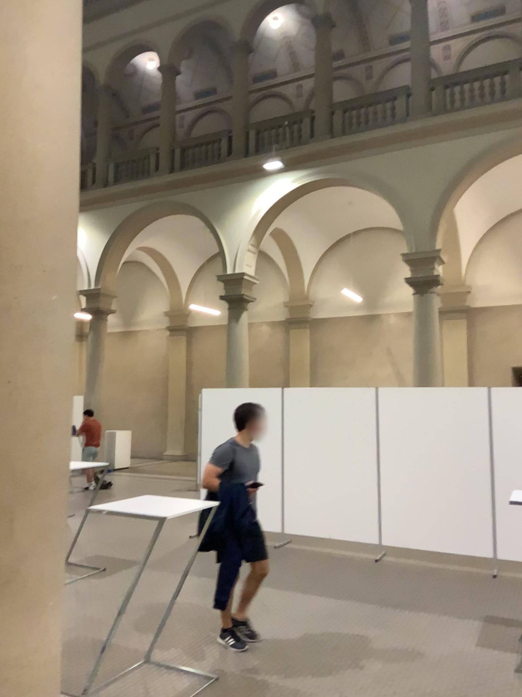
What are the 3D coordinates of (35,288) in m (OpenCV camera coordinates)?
(-0.97, -0.23, 2.49)

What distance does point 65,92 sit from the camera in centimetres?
265

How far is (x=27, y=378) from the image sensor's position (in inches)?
95.9

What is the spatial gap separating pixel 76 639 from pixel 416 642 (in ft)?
7.96

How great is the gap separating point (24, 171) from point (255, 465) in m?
2.59

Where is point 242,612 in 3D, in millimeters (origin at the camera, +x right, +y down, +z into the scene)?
(-129, 1948, 4141)

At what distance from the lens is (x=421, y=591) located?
4.98m

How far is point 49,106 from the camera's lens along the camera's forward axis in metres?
2.60

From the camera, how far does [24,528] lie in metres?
2.38

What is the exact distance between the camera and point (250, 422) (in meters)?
4.22

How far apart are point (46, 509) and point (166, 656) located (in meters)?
2.02

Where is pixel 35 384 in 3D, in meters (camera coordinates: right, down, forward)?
(-0.96, 0.18, 2.46)

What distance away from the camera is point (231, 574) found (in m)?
4.02

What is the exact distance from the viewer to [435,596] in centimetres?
487

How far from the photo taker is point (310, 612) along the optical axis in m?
4.61
